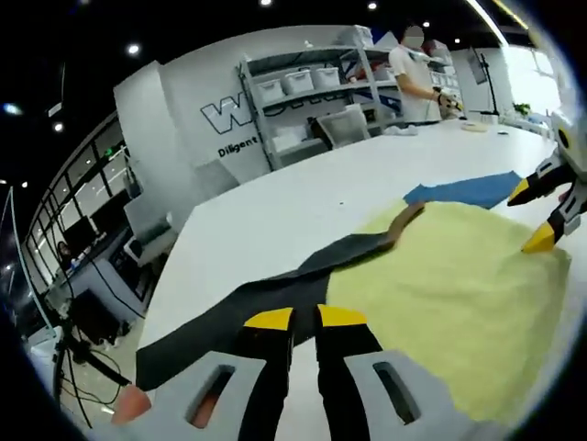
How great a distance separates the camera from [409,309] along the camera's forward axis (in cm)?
16.9

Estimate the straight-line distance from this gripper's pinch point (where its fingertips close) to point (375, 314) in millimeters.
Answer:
113

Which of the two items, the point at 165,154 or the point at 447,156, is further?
the point at 165,154

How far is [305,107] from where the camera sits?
7.836ft

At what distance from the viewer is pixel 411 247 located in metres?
0.245

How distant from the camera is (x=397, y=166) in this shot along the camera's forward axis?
1.747 ft

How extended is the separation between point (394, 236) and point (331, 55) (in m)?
2.811

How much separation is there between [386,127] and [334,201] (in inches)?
95.20

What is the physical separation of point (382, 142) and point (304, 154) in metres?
1.658

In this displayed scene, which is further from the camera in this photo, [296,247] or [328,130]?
[328,130]

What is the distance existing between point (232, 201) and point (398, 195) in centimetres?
58.4

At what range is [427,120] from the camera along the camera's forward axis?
110.0 centimetres

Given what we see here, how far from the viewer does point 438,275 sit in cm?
18.6

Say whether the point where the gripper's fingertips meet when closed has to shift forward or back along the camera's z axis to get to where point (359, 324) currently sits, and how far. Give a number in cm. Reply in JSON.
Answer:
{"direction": "back", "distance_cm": 4.4}

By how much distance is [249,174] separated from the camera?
2.468 m

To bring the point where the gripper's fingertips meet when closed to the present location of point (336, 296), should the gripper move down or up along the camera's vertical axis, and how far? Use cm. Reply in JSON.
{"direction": "down", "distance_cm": 4.0}

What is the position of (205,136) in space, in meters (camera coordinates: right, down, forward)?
(-1.163, -1.056, 2.111)

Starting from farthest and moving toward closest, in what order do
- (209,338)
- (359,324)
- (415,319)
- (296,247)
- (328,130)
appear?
(328,130) → (296,247) → (209,338) → (415,319) → (359,324)

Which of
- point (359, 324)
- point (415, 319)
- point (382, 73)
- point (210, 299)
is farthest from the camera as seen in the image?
point (382, 73)

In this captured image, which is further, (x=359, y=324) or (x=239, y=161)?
(x=239, y=161)

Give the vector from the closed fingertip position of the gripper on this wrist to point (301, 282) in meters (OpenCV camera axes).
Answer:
(0.007, 0.035, 0.135)

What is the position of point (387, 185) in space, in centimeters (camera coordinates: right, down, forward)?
(22.2, -8.7, 44.3)

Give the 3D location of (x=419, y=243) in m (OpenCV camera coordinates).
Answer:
(0.178, 0.035, 0.244)

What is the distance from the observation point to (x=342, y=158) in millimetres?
791

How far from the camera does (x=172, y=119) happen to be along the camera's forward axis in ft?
5.687

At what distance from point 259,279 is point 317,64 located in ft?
10.044

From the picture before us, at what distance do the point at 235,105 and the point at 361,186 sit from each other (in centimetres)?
233.7
